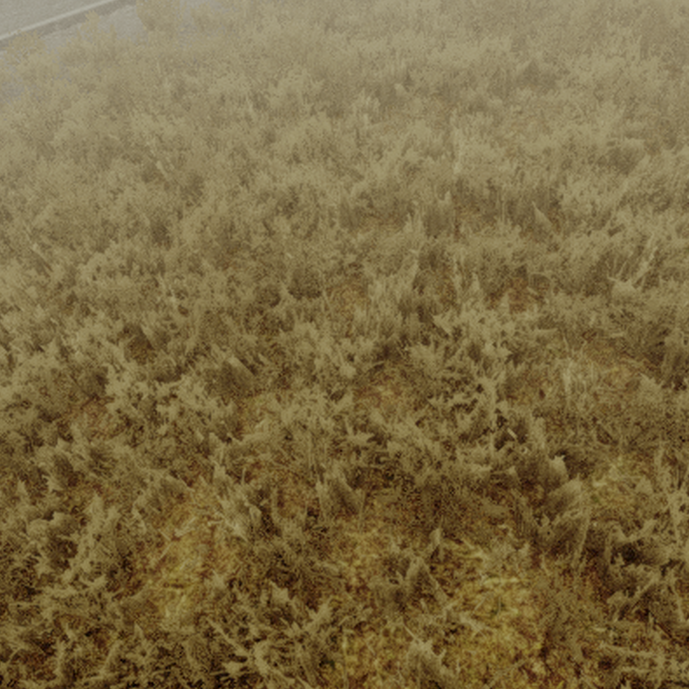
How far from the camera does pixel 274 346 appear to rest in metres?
4.05

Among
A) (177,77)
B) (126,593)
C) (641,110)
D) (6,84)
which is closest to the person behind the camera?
(126,593)

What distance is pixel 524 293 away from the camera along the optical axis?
418 cm

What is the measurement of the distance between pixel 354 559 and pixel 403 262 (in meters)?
2.11

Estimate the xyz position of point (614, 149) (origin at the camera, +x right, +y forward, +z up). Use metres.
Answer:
(2.13, 5.02, 1.55)

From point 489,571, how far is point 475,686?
1.77ft

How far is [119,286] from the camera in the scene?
388 centimetres

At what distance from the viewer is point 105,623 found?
8.56 ft

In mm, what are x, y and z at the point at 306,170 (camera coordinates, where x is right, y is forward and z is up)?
(-376, 5043, 1516)

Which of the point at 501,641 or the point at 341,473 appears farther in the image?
the point at 341,473

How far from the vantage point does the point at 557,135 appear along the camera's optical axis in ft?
14.8

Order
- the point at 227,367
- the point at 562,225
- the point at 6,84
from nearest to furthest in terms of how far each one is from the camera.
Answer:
the point at 227,367
the point at 562,225
the point at 6,84

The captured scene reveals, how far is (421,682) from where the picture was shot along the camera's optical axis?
2488mm

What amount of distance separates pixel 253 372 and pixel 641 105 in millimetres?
3914

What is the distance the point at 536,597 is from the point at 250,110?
519cm

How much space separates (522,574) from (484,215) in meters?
2.93

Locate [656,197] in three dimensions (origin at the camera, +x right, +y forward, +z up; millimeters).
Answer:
(2088, 4270, 977)

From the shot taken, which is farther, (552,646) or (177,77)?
(177,77)

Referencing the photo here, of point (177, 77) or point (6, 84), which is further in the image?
point (6, 84)

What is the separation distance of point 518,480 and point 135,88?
563cm

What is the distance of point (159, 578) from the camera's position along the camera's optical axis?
2.88 m

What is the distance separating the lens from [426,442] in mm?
2652

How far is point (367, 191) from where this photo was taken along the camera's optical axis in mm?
4670
